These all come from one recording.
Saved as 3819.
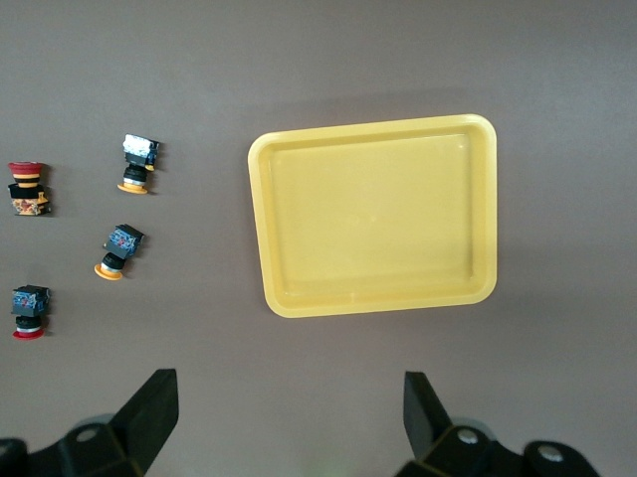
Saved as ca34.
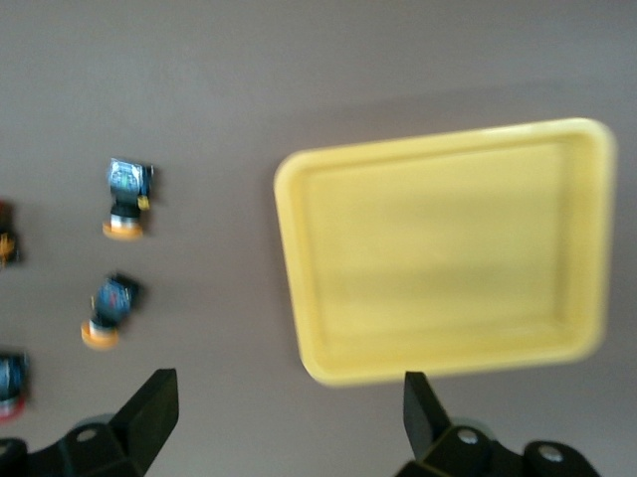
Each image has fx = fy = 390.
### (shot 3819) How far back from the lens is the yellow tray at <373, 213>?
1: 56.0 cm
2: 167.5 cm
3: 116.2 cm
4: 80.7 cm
1

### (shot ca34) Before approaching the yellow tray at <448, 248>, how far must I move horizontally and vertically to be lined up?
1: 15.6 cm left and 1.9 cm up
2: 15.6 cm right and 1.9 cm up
2

